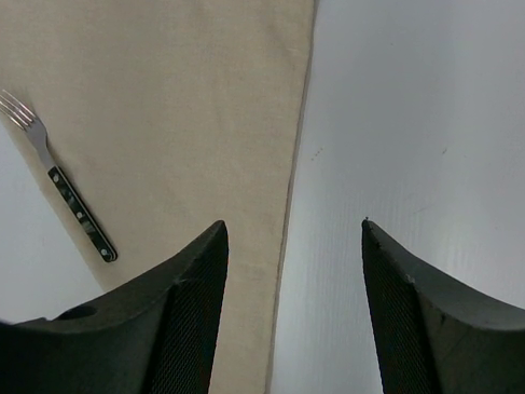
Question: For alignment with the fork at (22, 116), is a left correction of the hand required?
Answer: yes

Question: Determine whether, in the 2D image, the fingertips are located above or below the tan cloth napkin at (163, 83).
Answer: below

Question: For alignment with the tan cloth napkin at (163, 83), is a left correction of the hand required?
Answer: yes

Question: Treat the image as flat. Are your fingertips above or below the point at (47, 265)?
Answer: above

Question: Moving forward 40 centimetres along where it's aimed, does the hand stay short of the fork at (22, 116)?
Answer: no

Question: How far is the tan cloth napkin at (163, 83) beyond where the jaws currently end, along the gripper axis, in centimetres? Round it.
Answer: approximately 25 centimetres

